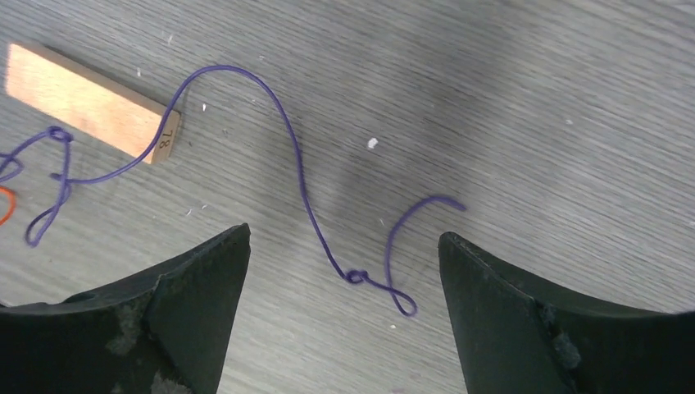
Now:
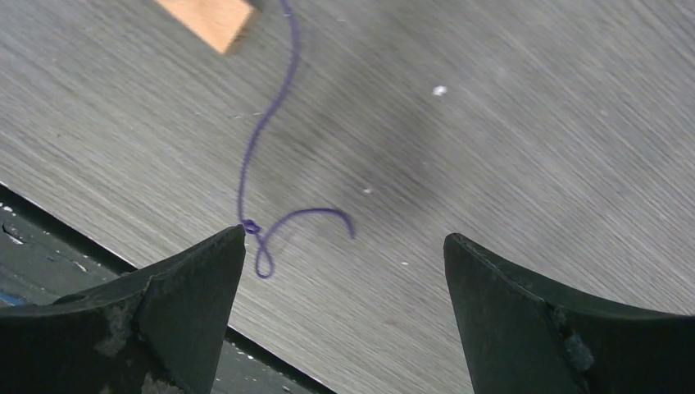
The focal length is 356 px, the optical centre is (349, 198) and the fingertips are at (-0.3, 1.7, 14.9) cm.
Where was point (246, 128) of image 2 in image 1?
[199, 222]
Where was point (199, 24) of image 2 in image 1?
[124, 142]
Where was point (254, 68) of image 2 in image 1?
[190, 165]
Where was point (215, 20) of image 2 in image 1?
[135, 136]
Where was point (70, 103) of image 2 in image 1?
[51, 231]
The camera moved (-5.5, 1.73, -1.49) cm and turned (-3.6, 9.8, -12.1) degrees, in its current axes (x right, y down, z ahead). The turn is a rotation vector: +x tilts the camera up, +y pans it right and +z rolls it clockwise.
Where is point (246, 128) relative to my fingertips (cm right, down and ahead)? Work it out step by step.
Match in image 1: (199, 222)
Lens distortion: small
Without the rotation = (199, 222) rotated by (3.6, -9.8, 12.1) degrees = (122, 159)
Disparity in x = 122 − 246 = -124 px
Pixels from centre = 122 − 349 = -227 px
Depth = (focal length × move right − pixels from centre × move ahead) ÷ disparity = (356 × (-5.5) − (-227) × (-1.49)) ÷ (-124) = (-1958 − 338.23) ÷ (-124) = -2296.23 ÷ (-124) = 18.5 cm
Right of the camera = (x − centre x) × depth ÷ focal length = (246 − 349) × 18.5 ÷ 356 = -5.4 cm
Down from the camera = (y − centre y) × depth ÷ focal length = (128 − 198) × 18.5 ÷ 356 = -3.6 cm
From the fingertips = (right, down, depth) − fingertips = (-5.4, -3.6, 18.5) − (-0.3, 1.7, 14.9) = (-5.1, -5.3, 3.6) cm
Between the fingers? no
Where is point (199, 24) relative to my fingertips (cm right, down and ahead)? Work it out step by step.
Match in image 1: (124, 142)
Lens distortion: small
Without the rotation = (124, 142) rotated by (3.6, -9.8, 12.1) degrees = (46, 49)
Disparity in x = 46 − 199 = -153 px
Pixels from centre = 46 − 349 = -303 px
Depth = (focal length × move right − pixels from centre × move ahead) ÷ disparity = (356 × (-5.5) − (-303) × (-1.49)) ÷ (-153) = (-1958 − 451.47) ÷ (-153) = -2409.47 ÷ (-153) = 15.7 cm
Right of the camera ≈ -6.8 cm
Down from the camera ≈ -7.8 cm
From the fingertips = (right, down, depth) − fingertips = (-6.8, -7.8, 15.7) − (-0.3, 1.7, 14.9) = (-6.5, -9.5, 0.8) cm
Between the fingers? no
